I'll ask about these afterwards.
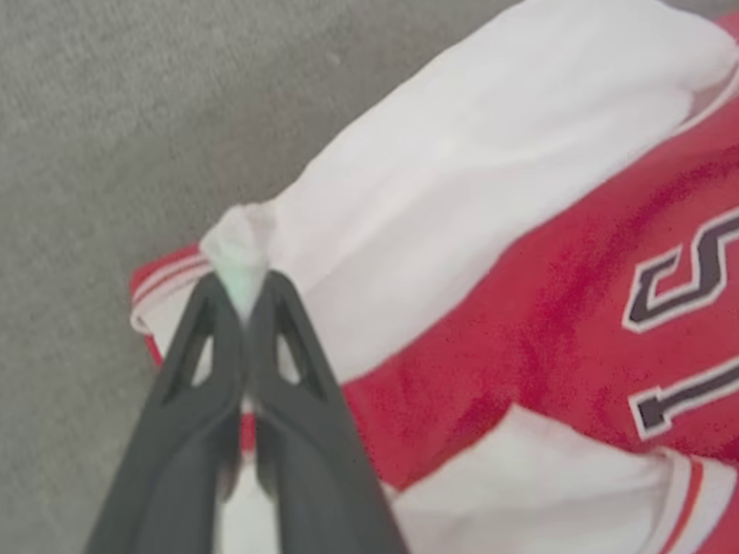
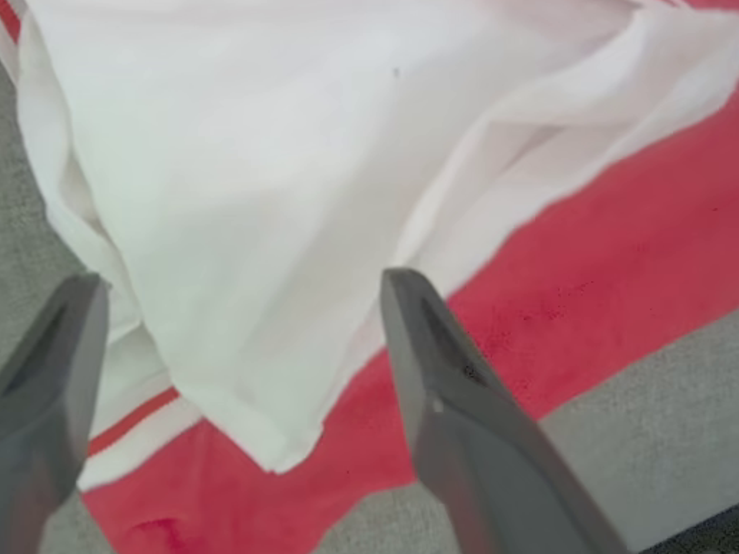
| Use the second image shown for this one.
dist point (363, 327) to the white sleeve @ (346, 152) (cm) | 4.0 |
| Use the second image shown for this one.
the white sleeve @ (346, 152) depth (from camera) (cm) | 15.5 |
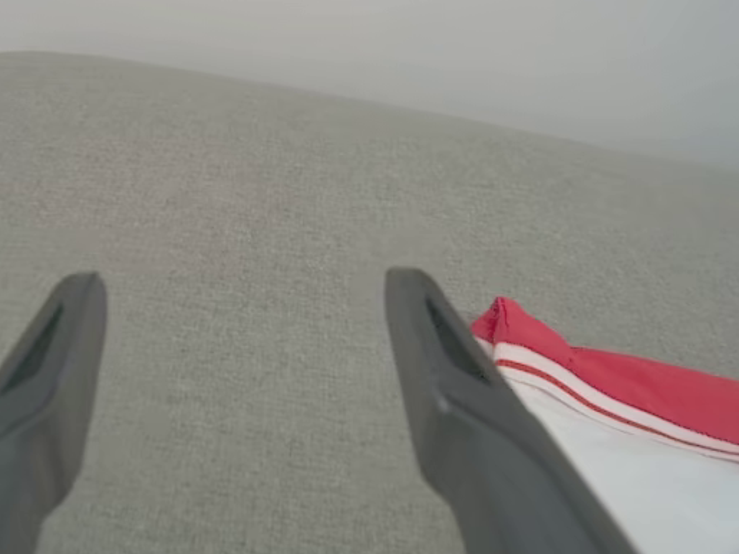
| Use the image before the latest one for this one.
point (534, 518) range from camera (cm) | 7.2 |
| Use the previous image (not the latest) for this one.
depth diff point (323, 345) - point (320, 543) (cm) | -3.6 |
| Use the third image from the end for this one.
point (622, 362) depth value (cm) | 22.5 |
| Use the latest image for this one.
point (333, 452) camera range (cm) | 28.7 |
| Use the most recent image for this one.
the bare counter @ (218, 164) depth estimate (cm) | 40.3 |
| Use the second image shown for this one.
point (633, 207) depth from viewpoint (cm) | 19.7 |
